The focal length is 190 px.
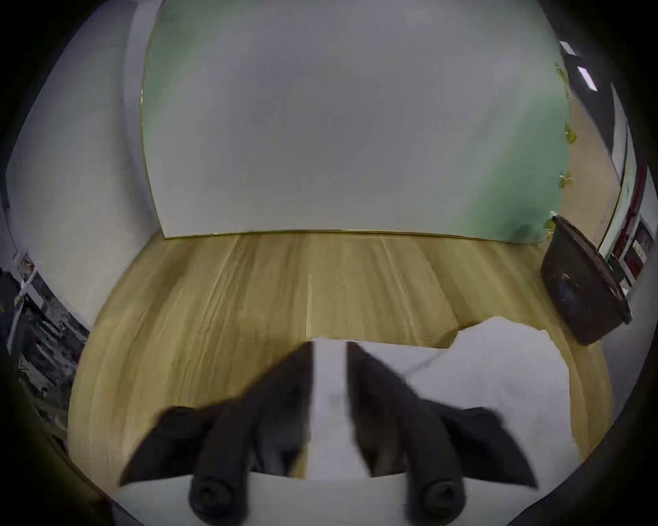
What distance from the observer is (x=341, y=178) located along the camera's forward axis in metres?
0.310

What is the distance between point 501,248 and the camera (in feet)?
1.245

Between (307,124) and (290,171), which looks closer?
(307,124)

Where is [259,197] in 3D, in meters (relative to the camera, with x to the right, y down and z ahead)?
(-0.122, -0.117, 0.318)

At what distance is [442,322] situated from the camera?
9.07 inches

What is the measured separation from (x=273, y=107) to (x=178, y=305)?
0.333 metres

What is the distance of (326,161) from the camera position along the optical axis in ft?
0.956

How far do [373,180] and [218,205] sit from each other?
0.287m

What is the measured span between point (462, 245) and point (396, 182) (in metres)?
0.215

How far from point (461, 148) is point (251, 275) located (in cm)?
44.1

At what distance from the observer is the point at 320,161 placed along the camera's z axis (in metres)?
0.291

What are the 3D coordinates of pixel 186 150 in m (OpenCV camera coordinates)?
(-0.251, -0.200, 0.245)

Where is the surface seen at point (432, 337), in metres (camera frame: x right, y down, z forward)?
(0.131, 0.094, 0.214)

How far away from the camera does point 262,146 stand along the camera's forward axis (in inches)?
10.49

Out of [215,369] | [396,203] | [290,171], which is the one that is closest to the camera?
[215,369]

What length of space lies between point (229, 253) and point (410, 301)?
11.88 inches

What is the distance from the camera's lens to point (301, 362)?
0.281ft

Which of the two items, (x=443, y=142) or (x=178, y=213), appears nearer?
(x=443, y=142)

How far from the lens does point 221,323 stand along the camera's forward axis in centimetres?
21.6

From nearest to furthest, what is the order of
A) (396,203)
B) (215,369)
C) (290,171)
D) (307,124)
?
(215,369)
(307,124)
(290,171)
(396,203)

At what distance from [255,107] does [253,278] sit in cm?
27.1

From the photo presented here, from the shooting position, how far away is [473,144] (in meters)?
0.266
